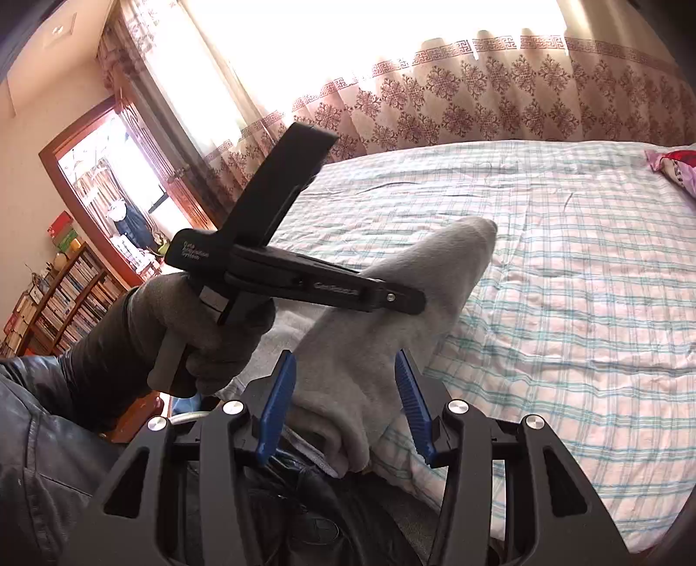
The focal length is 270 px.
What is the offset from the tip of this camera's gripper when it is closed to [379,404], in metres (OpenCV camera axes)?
(0.025, 0.050, 0.057)

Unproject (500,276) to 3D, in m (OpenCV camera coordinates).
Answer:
(0.218, -0.016, 0.331)

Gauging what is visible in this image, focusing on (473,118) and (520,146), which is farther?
(473,118)

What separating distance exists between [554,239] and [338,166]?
2.486ft

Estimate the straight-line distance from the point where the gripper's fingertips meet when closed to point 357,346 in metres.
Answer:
0.058

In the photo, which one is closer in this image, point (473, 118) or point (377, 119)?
point (473, 118)

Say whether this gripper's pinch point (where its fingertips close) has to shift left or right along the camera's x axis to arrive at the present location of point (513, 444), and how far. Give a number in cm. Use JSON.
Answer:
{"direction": "right", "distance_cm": 5.0}

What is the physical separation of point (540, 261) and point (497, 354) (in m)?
0.160

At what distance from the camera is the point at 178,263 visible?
12.5cm

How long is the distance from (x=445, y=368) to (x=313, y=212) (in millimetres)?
591

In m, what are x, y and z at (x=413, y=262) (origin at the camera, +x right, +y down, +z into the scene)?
(0.053, -0.020, 0.199)

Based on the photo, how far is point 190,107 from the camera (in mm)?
1144

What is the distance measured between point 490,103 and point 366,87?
1.480 feet

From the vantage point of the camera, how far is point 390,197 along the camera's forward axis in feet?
2.028

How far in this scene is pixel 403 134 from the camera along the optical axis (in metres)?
0.935

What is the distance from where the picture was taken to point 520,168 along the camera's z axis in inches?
18.26

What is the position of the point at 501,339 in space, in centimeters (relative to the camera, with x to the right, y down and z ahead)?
(18.3, 6.0, 27.1)

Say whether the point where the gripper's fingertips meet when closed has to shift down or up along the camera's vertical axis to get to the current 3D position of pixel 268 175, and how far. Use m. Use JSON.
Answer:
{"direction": "up", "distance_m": 0.097}

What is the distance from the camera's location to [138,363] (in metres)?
0.165

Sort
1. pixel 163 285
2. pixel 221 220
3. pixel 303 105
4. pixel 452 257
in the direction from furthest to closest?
pixel 221 220, pixel 303 105, pixel 452 257, pixel 163 285

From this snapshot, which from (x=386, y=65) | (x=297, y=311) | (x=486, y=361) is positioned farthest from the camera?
(x=386, y=65)

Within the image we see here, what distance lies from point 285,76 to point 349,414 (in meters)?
1.245

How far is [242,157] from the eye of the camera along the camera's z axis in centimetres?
133.3

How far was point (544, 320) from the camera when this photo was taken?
0.254m

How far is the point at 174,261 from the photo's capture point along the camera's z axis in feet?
0.408

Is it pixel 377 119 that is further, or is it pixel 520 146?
pixel 377 119

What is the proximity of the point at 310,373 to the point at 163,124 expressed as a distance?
2.133 m
